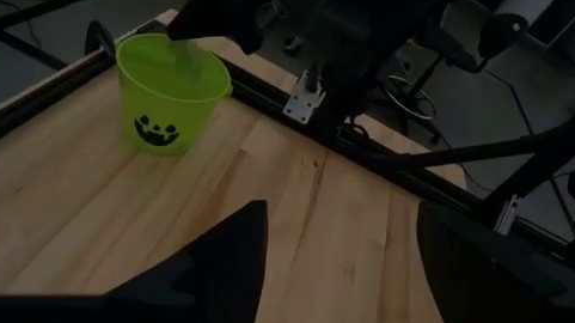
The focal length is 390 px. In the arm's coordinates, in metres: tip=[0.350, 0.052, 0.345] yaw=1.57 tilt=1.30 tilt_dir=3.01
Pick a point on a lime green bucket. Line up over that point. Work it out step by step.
Lime green bucket: at (164, 97)
Spot straight below the gripper: below the picture
Gap right in the picture: about -0.109 m
Gap up in the picture: about 0.338 m
Picture right, in the arm's axes = (cos(yaw), sin(yaw)) = (cos(1.57), sin(1.57)) = (0.001, 1.000)
Picture up, in the arm's axes = (-sin(yaw), cos(yaw)) = (-1.000, 0.001)
Move = gap right * picture right + gap up * picture up = -0.109 * (0.001, 1.000) + 0.338 * (-1.000, 0.001) = (-0.338, -0.109) m
New position = tip + move = (0.350, 0.052) + (-0.338, -0.109) = (0.012, -0.057) m
Length of the move = sqrt((-0.338)^2 + (-0.109)^2) = 0.355 m
Lined up before moving (within 0.02 m)? 0.355 >= 0.02, so no
